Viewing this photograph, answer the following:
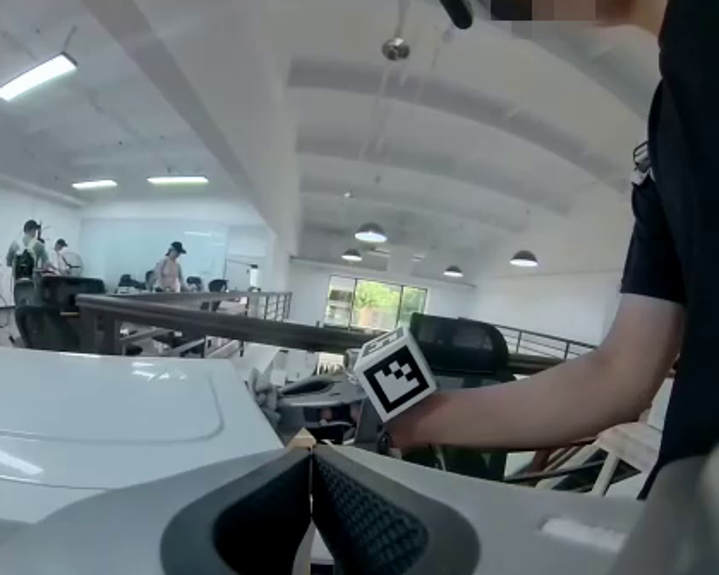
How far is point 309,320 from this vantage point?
17.710ft

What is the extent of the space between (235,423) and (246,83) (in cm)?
254.0

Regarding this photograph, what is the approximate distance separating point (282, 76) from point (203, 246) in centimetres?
335.7

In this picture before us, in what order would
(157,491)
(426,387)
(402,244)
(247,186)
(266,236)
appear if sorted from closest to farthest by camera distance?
(157,491)
(426,387)
(247,186)
(266,236)
(402,244)

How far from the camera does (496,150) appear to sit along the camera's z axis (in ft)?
11.667

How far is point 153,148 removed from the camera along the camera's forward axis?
137.91 inches

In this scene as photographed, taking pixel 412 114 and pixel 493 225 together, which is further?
pixel 493 225

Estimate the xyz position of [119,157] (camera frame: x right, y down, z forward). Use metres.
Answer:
(-4.549, -2.759, 3.530)

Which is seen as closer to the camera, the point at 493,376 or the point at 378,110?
the point at 493,376

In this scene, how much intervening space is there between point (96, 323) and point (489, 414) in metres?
1.327

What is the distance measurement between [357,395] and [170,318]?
0.822 metres

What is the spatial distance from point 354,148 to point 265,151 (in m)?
1.739

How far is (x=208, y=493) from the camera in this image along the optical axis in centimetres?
5.1

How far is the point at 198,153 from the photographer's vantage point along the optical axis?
3.770m

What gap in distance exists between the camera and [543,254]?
508.2 cm

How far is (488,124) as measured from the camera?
3.060m

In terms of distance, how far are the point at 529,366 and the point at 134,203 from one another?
6.652 meters

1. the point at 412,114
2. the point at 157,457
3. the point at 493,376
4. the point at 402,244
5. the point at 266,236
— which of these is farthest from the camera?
the point at 402,244

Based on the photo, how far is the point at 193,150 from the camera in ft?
12.088

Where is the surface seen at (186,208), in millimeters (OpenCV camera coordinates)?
(-3408, -1684, 4411)

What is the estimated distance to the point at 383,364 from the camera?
0.245 m

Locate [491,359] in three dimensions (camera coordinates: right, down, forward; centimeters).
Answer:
(42.6, 22.0, 78.1)

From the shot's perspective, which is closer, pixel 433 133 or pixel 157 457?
pixel 157 457
